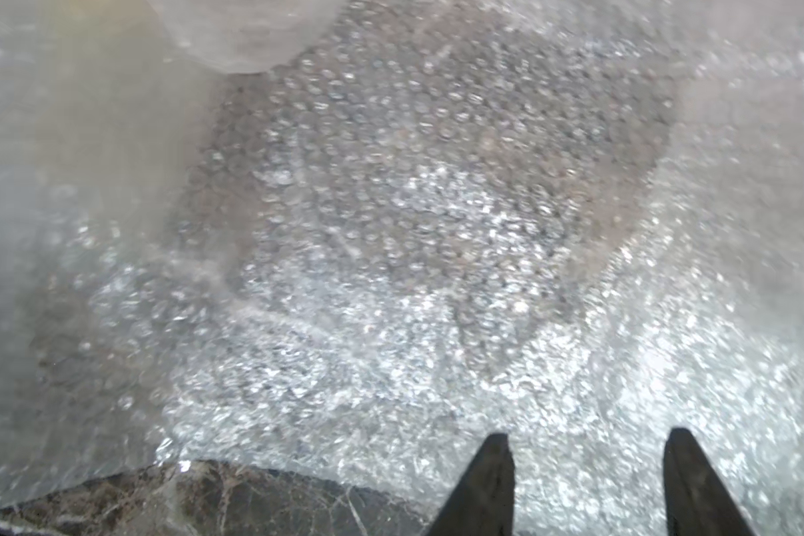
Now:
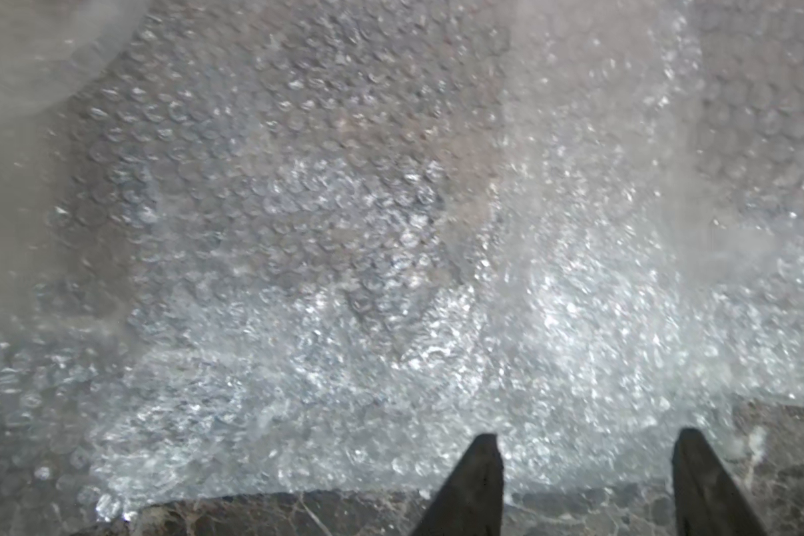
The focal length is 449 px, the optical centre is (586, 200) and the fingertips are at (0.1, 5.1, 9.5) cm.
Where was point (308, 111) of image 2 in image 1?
[461, 122]
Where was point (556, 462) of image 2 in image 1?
[628, 527]
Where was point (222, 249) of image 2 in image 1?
[345, 227]
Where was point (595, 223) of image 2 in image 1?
[729, 303]
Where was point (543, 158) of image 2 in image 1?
[690, 228]
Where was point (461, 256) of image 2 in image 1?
[575, 296]
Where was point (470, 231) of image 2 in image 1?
[591, 275]
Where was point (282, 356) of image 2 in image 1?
[372, 345]
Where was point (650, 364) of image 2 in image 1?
[757, 456]
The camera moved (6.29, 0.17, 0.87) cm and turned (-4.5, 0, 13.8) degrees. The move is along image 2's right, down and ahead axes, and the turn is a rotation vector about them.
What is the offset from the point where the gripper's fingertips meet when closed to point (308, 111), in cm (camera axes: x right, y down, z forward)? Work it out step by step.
Same point in image 1: (461, 122)
Lens distortion: small
Without the rotation = (461, 122) rotated by (4.5, 0, -13.8) degrees = (440, 118)
Parallax in x = 440 - 308 = 132 px
Pixels from centre = 440 - 586 = -146 px
Depth = (focal length * move right - pixels from centre * move ahead) / parallax = (449 * 6.29 - (-146) * 0.87) / 132 = (2824.21 - (-127.02)) / 132 = 2951.23 / 132 = 22.4 cm
Right of the camera ~ -13.9 cm
Down from the camera ~ -4.1 cm
Offset = (right, down, depth) - fingertips = (-13.9, -4.1, 22.4) - (0.1, 5.1, 9.5) = (-14.0, -9.2, 12.9) cm
Between the fingers? no
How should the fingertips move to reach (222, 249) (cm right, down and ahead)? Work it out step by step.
Same point in image 1: (345, 227)
Lens distortion: small
Without the rotation = (345, 227) rotated by (4.5, 0, -13.8) degrees = (356, 248)
Parallax in x = 356 - 222 = 134 px
Pixels from centre = 356 - 586 = -230 px
Depth = (focal length * move right - pixels from centre * move ahead) / parallax = (449 * 6.29 - (-230) * 0.87) / 134 = (2824.21 - (-200.1)) / 134 = 3024.31 / 134 = 22.6 cm
Right of the camera ~ -18.4 cm
Down from the camera ~ 2.3 cm
Offset = (right, down, depth) - fingertips = (-18.4, 2.3, 22.6) - (0.1, 5.1, 9.5) = (-18.5, -2.8, 13.1) cm
Between the fingers? no
